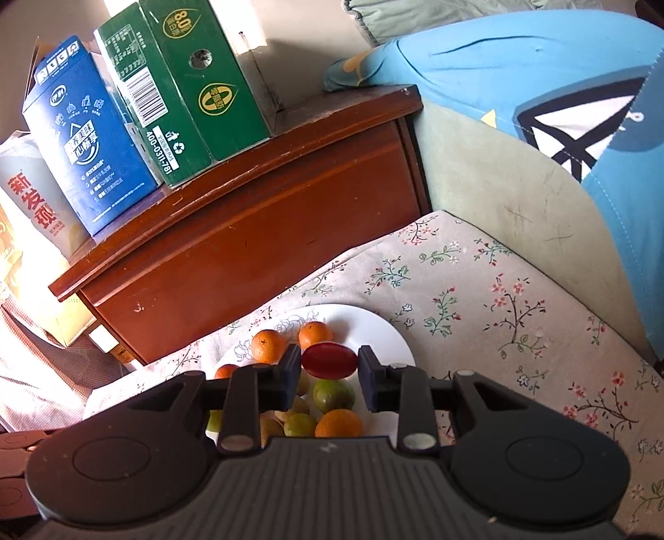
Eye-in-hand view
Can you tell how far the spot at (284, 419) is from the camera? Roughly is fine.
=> That's 207 millimetres.
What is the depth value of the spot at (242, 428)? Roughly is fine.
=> Approximately 62 millimetres.
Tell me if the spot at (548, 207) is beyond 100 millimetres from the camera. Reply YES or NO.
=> YES
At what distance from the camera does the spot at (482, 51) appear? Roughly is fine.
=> Looks like 161 millimetres.
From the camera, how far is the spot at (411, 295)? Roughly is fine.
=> The camera is 280 millimetres from the spot at (411, 295).
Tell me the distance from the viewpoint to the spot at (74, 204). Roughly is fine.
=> Roughly 313 millimetres from the viewpoint.
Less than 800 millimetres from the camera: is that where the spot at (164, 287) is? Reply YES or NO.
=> YES
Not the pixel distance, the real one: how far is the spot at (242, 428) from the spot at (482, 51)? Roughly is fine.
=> Somewhere around 262 millimetres.
